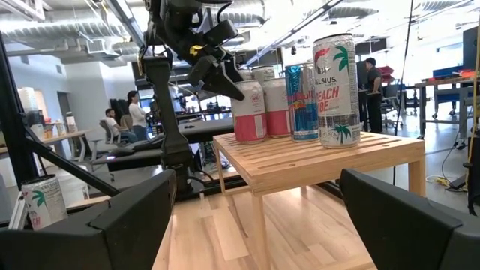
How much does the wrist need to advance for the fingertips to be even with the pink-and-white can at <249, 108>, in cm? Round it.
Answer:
36 cm
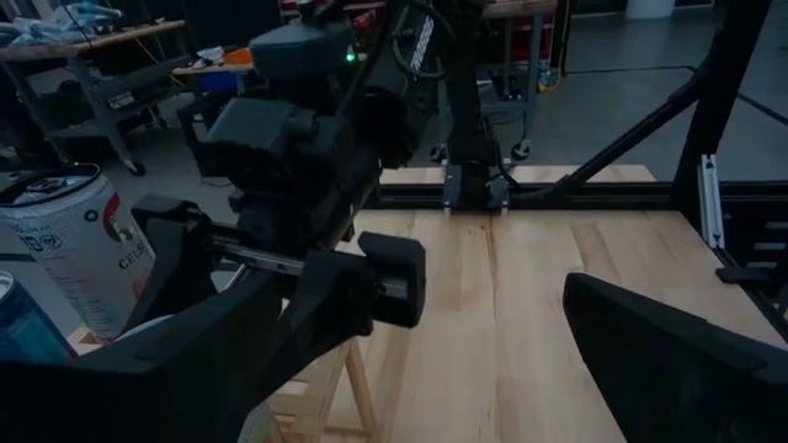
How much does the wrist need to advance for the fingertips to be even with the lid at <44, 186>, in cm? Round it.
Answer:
14 cm
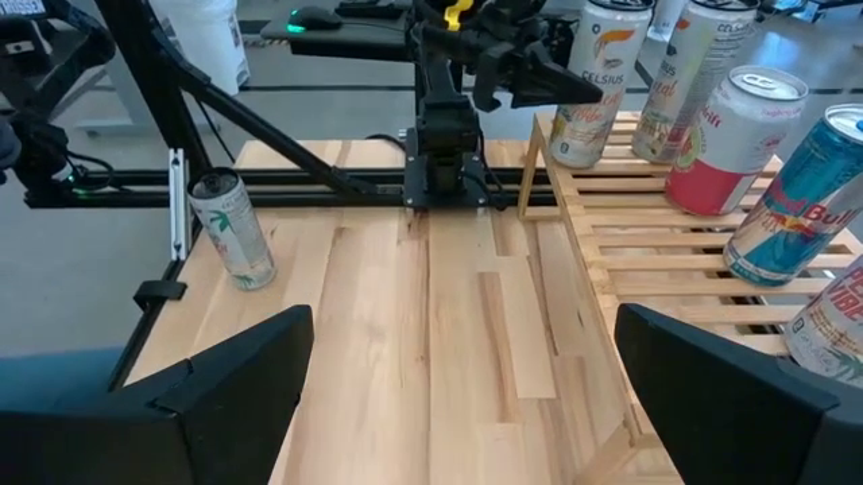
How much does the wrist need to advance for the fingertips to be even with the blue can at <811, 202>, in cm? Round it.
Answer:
19 cm
